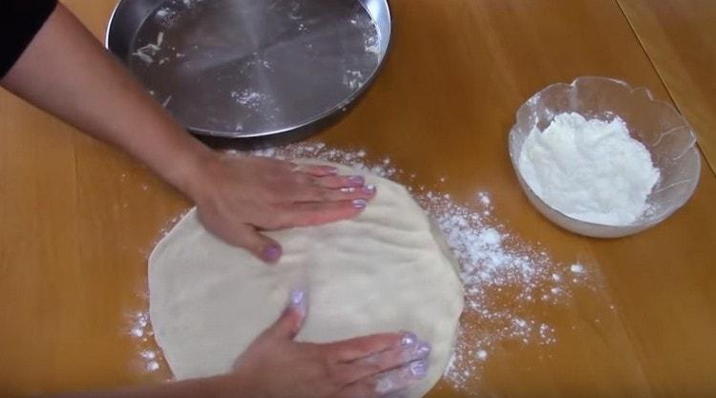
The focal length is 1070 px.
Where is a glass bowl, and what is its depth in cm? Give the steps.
Location: (641, 127)
Edges: (522, 104), (698, 180)
Apparent size = sqrt((698 - 522)^2 + (180 - 104)^2) = 192 px
Real size ≈ 18.4 cm
Distance from the camera = focal length * real size / apparent size = 1070 * 18.4 / 192 = 102.5 cm
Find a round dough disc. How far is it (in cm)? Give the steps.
Location: (318, 261)
Edges: (149, 303), (455, 269)
Apparent size = sqrt((455 - 149)^2 + (303 - 269)^2) = 308 px
Real size ≈ 27.2 cm
Distance from the camera = focal length * real size / apparent size = 1070 * 27.2 / 308 = 94.5 cm
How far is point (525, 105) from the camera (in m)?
1.027
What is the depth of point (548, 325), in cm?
92.6
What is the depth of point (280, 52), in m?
1.092
